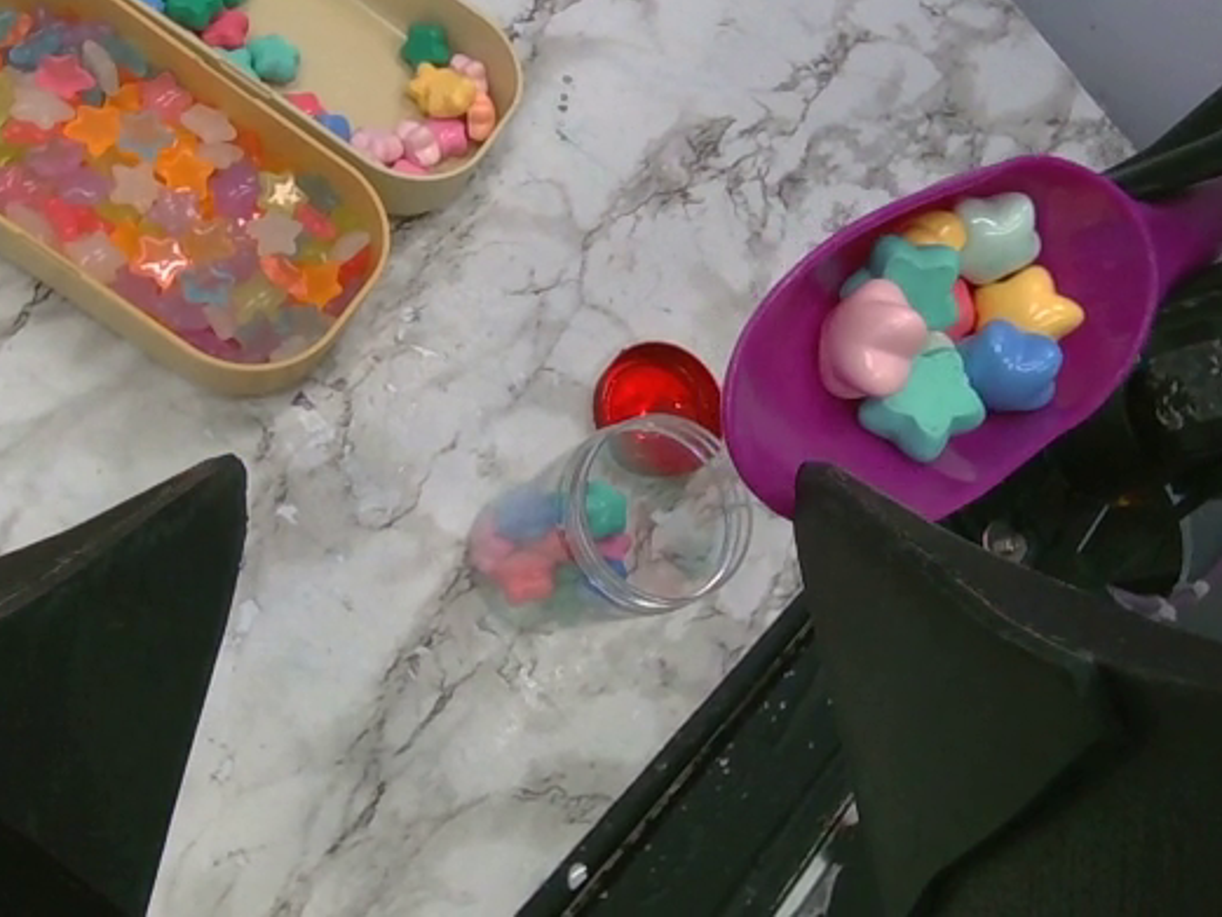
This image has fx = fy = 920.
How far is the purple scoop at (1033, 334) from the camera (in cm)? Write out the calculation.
True span ≈ 6.1 cm
Edges: (927, 190), (1092, 414)
Apparent span = sqrt((1092 - 927)^2 + (414 - 190)^2) = 278 px
Depth = focal length * true span / apparent span = 920 * 6.1 / 278 = 20.2 cm
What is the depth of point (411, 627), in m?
0.368
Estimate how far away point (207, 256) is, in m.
0.359
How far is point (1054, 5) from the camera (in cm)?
67.9
